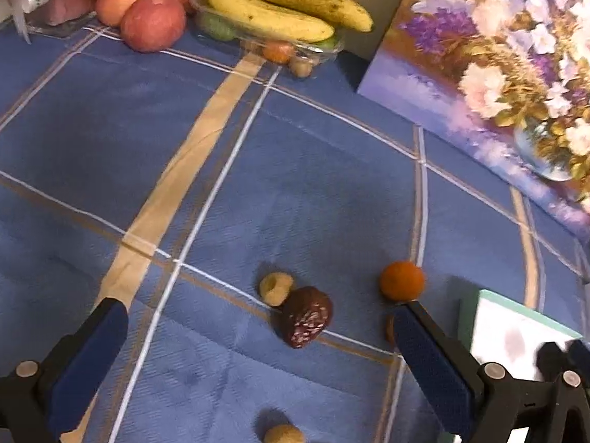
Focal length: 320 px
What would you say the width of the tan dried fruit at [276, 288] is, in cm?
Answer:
2 centimeters
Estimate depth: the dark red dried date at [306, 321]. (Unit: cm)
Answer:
20 centimeters
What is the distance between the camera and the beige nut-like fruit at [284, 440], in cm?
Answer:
17 centimeters
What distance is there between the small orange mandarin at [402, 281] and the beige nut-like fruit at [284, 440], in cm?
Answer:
15 centimeters
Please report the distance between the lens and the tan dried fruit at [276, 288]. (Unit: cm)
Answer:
22 centimeters
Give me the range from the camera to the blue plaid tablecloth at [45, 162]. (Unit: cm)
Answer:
24 centimeters
